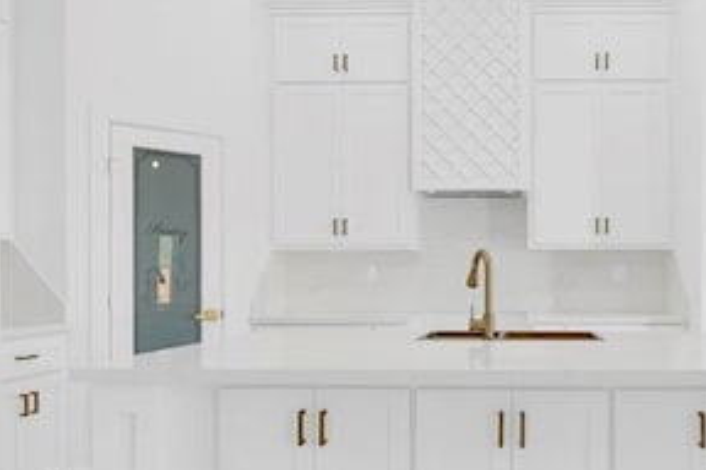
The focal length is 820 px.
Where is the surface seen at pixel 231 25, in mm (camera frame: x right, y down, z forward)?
(-705, -1281, 5298)

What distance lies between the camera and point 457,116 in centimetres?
528

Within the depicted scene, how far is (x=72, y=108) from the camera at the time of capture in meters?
4.59

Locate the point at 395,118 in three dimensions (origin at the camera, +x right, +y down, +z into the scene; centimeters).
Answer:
(30, -76, 544)

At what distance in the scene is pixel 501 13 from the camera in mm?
5232

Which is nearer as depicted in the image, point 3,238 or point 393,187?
point 3,238

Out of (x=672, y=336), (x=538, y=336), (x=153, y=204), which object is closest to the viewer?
(x=672, y=336)

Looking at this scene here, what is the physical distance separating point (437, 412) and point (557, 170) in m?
3.23

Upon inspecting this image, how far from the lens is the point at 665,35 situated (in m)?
5.11

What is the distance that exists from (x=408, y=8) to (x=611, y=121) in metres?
1.52

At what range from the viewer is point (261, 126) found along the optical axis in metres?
5.57

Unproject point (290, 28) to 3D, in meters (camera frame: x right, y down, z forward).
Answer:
(-0.38, -1.37, 5.64)

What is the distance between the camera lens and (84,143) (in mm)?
4620

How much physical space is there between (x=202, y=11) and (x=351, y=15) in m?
0.96

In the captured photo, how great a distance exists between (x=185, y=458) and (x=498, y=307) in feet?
11.7

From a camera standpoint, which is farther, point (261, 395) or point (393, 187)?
point (393, 187)

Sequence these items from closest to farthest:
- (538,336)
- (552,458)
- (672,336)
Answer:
(552,458) < (672,336) < (538,336)

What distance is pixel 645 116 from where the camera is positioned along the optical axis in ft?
16.8

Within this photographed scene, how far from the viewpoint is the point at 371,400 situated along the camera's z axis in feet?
7.76

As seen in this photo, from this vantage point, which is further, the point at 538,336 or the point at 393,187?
the point at 393,187

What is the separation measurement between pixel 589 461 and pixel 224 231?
3356 mm

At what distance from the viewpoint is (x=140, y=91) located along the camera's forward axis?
4.84 meters

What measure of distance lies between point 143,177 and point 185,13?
100cm
